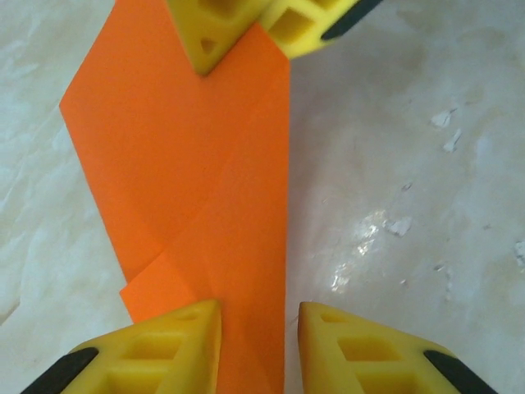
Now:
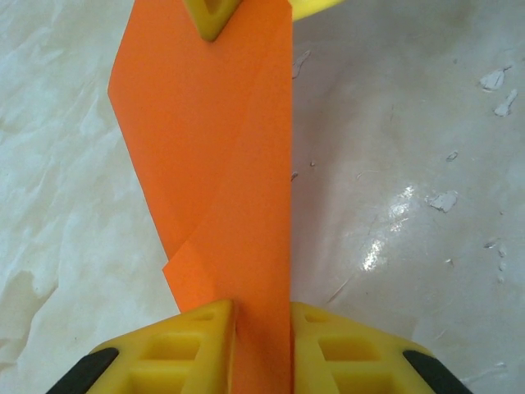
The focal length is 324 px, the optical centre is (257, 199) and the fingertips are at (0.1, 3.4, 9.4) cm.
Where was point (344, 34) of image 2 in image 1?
[314, 69]
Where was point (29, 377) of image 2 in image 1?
out of view
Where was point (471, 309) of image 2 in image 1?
[422, 326]
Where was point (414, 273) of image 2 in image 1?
[373, 293]
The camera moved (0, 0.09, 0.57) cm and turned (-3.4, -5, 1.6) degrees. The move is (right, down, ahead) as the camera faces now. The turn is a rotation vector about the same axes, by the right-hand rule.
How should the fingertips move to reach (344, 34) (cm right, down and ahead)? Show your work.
In image 1: (314, 69)
Lens distortion: small
Corrected for the turn = (314, 69) rotated by (3.4, 5, -1.6) degrees = (341, 41)
Shift in y = 41 − 34 = 7 px, too small to triangulate
Estimated depth ≈ 13.4 cm
Right of the camera = (x − centre x) × depth ÷ focal length = (344 − 257) × 13.4 ÷ 324 = 3.6 cm
Down from the camera = (y − centre y) × depth ÷ focal length = (34 − 199) × 13.4 ÷ 324 = -6.8 cm
From the fingertips = (right, down, depth) − fingertips = (3.6, -6.8, 13.4) − (0.1, 3.4, 9.4) = (3.5, -10.2, 4.0) cm
Between the fingers? no
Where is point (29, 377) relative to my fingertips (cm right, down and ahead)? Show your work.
In image 1: out of view, so can't triangulate
Estimated depth ≈ 12.9 cm
Right of the camera ≈ -9.2 cm
Down from the camera ≈ 7.2 cm
From the fingertips = (right, down, depth) − fingertips = (-9.2, 7.2, 12.9) − (0.1, 3.4, 9.4) = (-9.3, 3.8, 3.5) cm
Between the fingers? no
